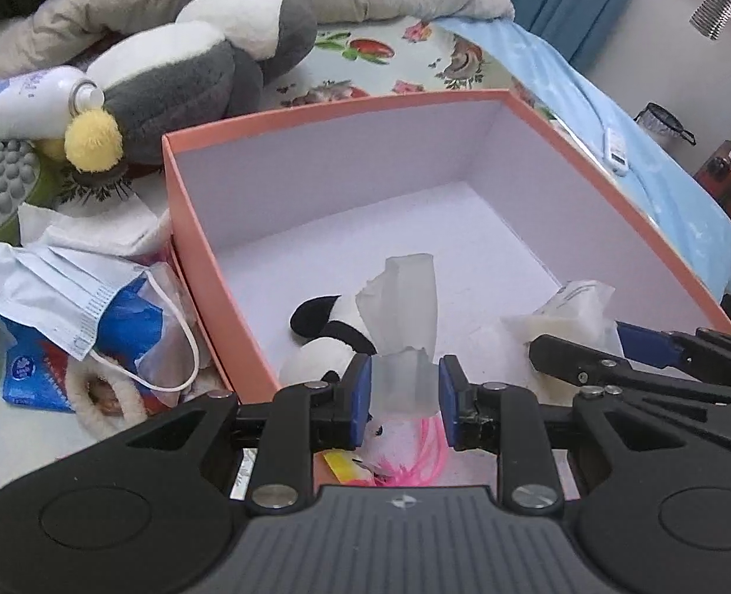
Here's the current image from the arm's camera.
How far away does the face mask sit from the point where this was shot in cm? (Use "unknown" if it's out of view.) approx. 20.6 centimetres
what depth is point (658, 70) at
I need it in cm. approx. 167.1 centimetres
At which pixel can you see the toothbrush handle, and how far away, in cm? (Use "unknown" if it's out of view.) unknown
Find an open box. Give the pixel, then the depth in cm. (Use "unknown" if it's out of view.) (349, 107), 28.4 centimetres
